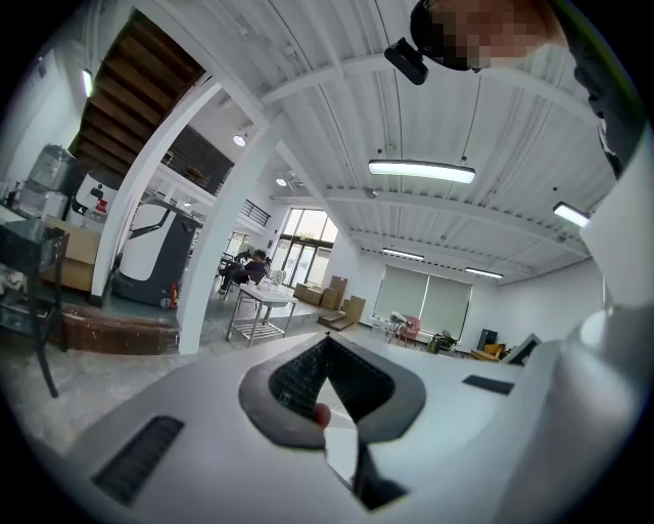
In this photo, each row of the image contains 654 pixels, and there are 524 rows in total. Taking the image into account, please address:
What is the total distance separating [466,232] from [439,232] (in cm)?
57.0

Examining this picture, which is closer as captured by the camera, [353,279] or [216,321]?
[216,321]

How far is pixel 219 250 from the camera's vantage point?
1.296m

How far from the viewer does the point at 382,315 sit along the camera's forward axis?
197.78 inches

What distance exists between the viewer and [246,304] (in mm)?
2508

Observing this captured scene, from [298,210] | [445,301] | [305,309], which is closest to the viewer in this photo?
[305,309]

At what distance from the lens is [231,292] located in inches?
112.97

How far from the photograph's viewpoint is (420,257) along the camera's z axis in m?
3.842

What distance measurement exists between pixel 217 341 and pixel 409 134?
3284 mm

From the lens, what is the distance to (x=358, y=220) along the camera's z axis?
12.434ft

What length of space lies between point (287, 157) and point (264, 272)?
6.024ft

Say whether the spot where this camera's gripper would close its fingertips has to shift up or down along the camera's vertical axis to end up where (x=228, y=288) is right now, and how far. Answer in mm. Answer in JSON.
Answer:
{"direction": "down", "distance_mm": 502}

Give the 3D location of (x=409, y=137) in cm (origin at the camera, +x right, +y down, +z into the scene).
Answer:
(91.7, -133.3, 132.0)

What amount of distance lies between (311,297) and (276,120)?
4966 mm

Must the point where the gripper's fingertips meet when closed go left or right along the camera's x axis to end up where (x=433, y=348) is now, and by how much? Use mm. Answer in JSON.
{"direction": "right", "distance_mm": 1046}

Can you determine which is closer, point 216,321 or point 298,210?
point 216,321

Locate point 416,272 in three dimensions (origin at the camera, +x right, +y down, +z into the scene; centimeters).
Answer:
(311.5, 50.5, 486.3)

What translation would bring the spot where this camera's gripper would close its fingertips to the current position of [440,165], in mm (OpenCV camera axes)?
(1147, -990, 1088)

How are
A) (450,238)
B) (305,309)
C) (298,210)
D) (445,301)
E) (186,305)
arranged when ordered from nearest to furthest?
(186,305)
(450,238)
(305,309)
(445,301)
(298,210)

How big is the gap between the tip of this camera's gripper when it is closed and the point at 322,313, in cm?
451.8

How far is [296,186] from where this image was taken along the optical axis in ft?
19.006

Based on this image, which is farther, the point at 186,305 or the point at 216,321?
the point at 216,321

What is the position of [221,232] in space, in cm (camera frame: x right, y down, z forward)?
(-99.0, -23.9, 128.0)

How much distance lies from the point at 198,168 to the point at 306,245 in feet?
17.914

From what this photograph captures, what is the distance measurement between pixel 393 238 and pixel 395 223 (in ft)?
2.607

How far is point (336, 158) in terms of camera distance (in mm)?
2019

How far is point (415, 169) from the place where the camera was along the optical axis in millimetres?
1364
